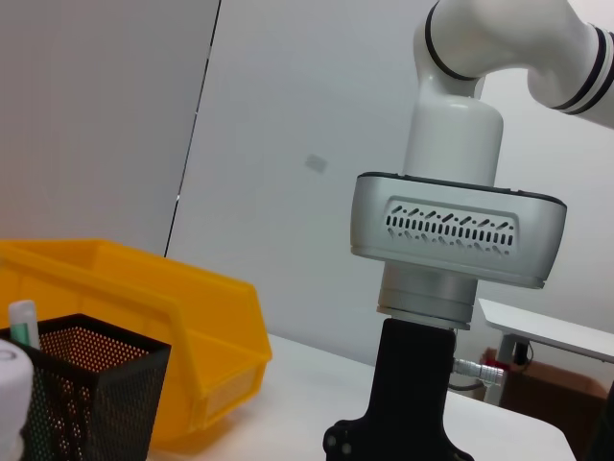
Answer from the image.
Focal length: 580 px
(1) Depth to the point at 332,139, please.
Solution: 860 millimetres
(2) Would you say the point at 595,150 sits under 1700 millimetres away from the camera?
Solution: Nope
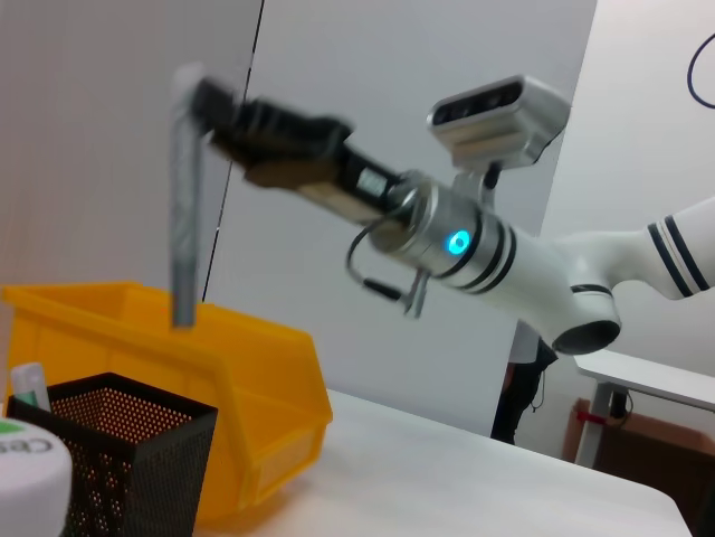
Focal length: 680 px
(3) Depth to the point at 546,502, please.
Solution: 649 millimetres
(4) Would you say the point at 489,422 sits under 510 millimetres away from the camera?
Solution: Nope
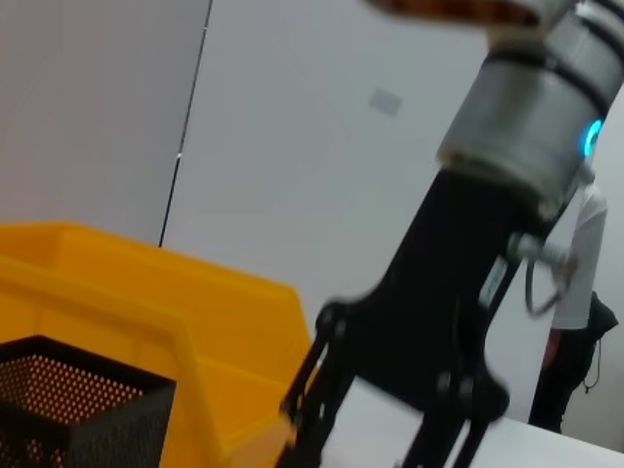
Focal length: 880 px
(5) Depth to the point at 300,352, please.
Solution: 564 millimetres
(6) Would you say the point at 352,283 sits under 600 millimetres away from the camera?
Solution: Nope
